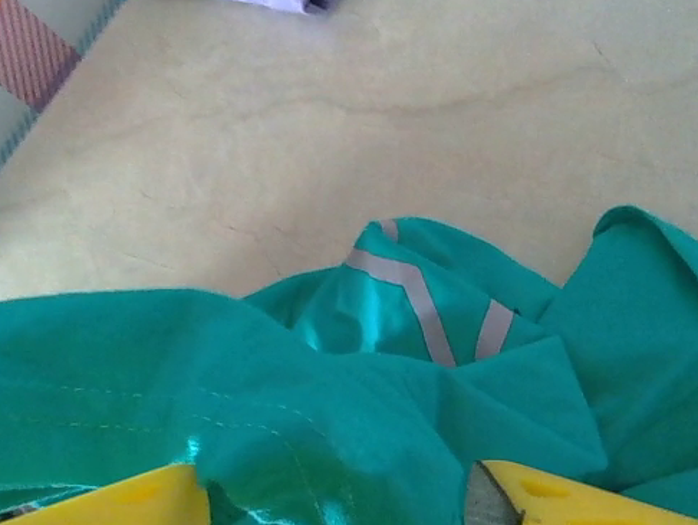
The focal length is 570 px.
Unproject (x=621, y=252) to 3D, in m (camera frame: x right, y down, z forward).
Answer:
(0.132, -0.005, 0.278)

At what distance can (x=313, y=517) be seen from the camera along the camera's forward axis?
9.9 centimetres

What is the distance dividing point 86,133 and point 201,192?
193 millimetres

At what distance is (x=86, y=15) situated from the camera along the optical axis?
66.6 cm

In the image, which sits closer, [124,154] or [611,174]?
[611,174]

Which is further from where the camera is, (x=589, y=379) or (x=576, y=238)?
(x=576, y=238)

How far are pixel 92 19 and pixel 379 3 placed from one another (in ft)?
1.336

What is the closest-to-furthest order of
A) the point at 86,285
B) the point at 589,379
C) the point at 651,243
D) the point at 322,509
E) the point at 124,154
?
the point at 322,509, the point at 589,379, the point at 651,243, the point at 86,285, the point at 124,154

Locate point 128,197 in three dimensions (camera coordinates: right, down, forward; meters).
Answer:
(-0.195, -0.057, 0.494)

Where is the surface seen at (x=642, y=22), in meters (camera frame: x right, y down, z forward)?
(0.179, -0.146, 0.353)

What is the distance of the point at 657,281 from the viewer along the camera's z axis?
26.0cm

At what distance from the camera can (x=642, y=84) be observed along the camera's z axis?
0.337 metres

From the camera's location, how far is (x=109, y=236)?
0.485 m

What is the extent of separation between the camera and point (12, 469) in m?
0.105

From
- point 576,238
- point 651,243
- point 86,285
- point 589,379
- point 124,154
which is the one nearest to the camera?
point 589,379

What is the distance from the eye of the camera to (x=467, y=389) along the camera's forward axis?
0.209 meters

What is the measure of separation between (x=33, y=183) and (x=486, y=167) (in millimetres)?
462

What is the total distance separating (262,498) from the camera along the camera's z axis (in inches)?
3.78

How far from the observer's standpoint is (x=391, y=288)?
0.287 metres

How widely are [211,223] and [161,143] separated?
0.388 feet

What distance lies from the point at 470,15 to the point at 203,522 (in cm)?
40.5

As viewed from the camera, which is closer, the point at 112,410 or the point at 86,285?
the point at 112,410
